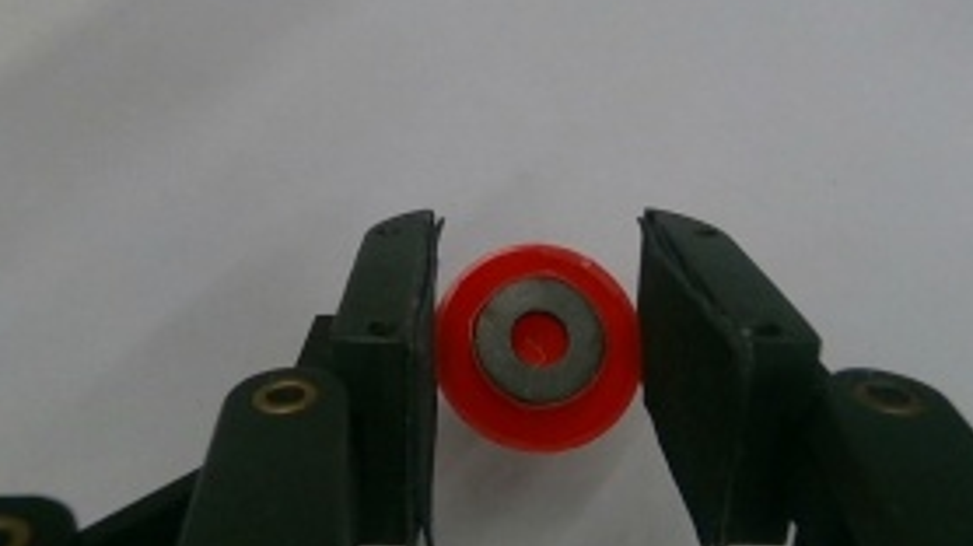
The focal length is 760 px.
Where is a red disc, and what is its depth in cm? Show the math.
Location: (537, 428)
Endpoints: (539, 246), (539, 449)
Apparent size = 449 - 246 = 203 px
Real size ≈ 2.4 cm
Depth = focal length · real size / apparent size = 760 · 2.4 / 203 = 9.0 cm
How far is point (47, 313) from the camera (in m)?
0.13
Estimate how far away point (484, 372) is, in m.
0.09
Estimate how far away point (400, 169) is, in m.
0.15
